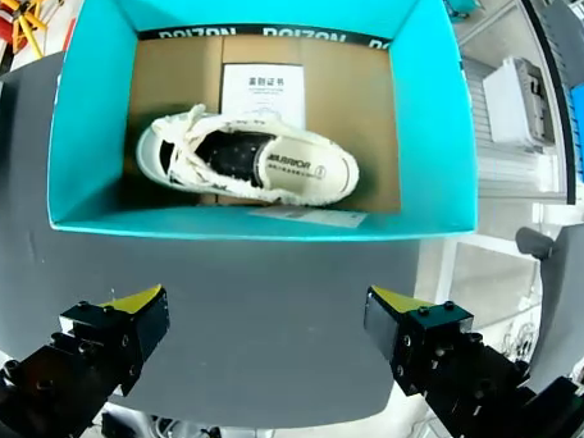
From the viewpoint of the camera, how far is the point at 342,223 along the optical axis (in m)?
0.240

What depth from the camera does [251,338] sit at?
0.363 m

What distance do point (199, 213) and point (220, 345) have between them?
211mm

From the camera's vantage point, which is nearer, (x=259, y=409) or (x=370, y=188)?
(x=370, y=188)

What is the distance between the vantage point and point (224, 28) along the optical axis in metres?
0.294

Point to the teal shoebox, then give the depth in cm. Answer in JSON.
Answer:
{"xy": [89, 112], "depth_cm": 21.9}

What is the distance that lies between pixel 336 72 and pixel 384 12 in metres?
0.114

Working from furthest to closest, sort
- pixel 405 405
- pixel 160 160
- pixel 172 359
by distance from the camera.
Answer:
pixel 405 405
pixel 172 359
pixel 160 160

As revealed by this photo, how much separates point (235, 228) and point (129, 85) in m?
0.288

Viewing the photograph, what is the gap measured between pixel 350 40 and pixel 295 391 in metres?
0.544

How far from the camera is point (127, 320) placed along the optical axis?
77 millimetres

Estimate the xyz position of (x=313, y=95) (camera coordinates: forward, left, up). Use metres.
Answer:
(0.335, -0.031, 0.165)

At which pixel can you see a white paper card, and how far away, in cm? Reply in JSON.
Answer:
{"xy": [260, 94], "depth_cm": 33.0}

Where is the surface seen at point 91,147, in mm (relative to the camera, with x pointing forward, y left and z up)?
(234, 224, 76)

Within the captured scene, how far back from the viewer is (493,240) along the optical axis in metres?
0.861

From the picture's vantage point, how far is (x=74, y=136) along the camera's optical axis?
0.200m

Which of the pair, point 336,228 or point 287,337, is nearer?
point 336,228

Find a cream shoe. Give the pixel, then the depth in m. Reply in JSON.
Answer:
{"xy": [247, 156], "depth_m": 0.257}

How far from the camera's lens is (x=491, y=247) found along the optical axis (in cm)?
86.4

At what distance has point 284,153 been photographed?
0.981ft
